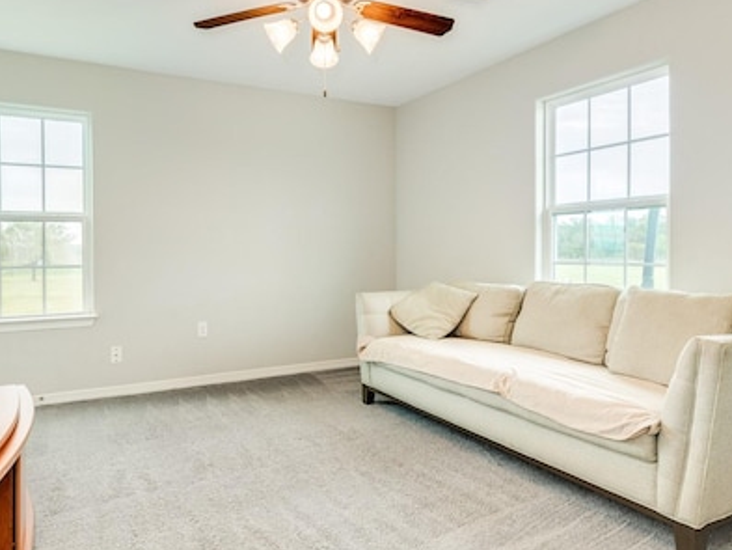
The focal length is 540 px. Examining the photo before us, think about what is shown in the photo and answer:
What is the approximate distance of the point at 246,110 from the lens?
4442 mm

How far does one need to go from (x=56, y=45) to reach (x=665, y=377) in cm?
404

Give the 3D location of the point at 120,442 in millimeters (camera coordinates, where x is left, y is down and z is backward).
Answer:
(1394, 943, -3048)

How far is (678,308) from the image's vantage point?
8.57 feet

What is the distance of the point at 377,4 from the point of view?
7.59 ft

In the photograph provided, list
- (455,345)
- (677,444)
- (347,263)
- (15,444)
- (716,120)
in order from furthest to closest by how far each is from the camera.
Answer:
1. (347,263)
2. (455,345)
3. (716,120)
4. (677,444)
5. (15,444)

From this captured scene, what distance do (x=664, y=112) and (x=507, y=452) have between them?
205 cm

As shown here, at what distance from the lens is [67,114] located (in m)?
3.80

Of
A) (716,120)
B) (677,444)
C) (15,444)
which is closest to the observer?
(15,444)

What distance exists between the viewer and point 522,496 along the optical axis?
2.49m

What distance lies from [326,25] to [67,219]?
2.62 metres

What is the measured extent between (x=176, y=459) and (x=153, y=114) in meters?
2.59

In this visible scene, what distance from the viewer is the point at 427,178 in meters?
4.81

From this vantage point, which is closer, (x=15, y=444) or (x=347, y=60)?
(x=15, y=444)

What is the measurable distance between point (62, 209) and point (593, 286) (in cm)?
360

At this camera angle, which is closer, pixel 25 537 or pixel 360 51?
pixel 25 537

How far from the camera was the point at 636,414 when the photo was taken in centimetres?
209

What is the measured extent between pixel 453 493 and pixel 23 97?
12.2 feet

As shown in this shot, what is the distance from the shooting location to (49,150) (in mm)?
3788

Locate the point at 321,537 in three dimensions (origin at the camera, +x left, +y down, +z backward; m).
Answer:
(0.18, 1.00, -2.12)

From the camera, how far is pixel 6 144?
3.64 meters

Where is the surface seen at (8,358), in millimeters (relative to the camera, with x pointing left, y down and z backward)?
(2448, 569, -3628)

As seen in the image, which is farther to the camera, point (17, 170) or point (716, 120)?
point (17, 170)
